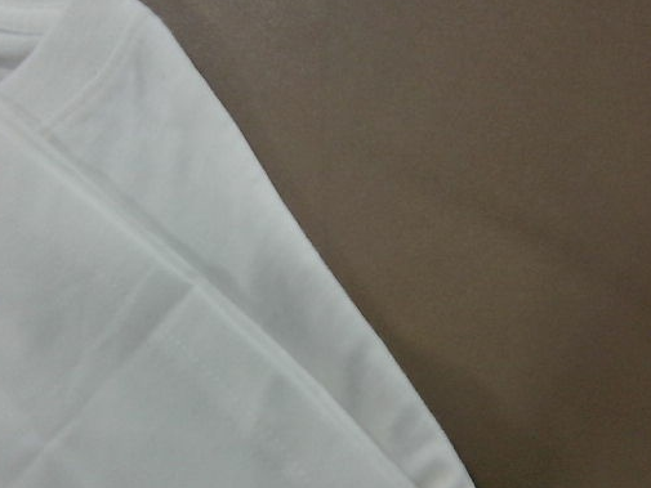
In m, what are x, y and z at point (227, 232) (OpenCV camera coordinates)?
(-0.028, -0.003, 0.173)

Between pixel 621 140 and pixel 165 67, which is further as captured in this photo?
pixel 165 67

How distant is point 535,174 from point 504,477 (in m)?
0.080

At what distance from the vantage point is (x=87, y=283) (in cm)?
17.9

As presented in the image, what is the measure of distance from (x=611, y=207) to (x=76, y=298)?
6.04 inches

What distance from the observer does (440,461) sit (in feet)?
0.508

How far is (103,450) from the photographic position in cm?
17.3

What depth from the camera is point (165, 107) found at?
18.1cm

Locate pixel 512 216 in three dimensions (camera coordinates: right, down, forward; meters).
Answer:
(0.050, -0.007, 0.160)

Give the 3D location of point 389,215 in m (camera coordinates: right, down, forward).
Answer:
(0.018, -0.008, 0.167)

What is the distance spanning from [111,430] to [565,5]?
0.577 feet

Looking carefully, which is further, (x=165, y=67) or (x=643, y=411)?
(x=165, y=67)

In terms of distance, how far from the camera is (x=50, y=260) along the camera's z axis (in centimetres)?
18.2

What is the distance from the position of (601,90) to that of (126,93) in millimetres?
138

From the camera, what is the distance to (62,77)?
18.7 centimetres

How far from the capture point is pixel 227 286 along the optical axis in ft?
0.562

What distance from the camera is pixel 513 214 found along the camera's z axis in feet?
0.525

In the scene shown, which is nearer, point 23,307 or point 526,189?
point 526,189

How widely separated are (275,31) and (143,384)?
111 mm

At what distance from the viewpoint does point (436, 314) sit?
162mm

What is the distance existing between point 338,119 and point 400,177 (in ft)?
0.082
